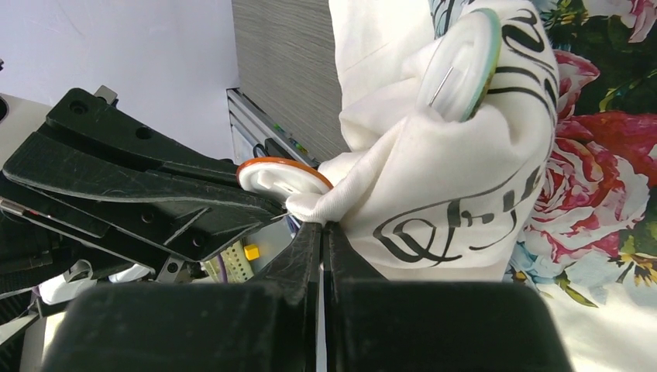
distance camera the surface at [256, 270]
824 mm
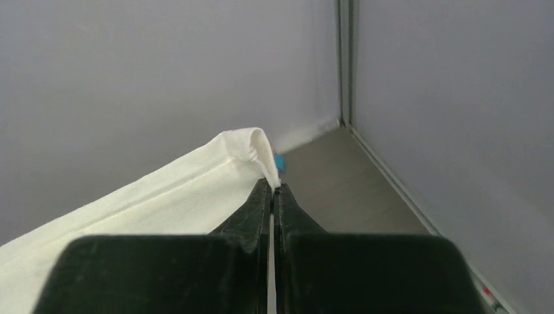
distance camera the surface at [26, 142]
461 mm
